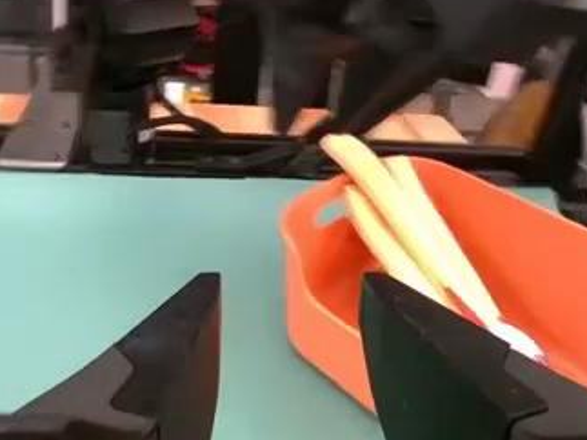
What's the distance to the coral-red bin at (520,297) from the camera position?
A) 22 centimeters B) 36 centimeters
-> B) 36 centimeters
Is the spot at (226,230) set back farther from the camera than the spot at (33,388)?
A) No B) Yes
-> B) Yes
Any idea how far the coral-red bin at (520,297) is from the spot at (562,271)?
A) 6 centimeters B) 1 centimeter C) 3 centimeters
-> C) 3 centimeters
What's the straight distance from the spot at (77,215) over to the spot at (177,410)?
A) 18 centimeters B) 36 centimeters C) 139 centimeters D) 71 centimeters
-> B) 36 centimeters
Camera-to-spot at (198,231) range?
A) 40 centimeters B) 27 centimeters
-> A) 40 centimeters
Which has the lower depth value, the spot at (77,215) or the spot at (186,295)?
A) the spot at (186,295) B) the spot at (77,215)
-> A) the spot at (186,295)
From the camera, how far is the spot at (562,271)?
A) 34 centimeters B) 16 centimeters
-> A) 34 centimeters
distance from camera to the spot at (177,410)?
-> 7 centimeters
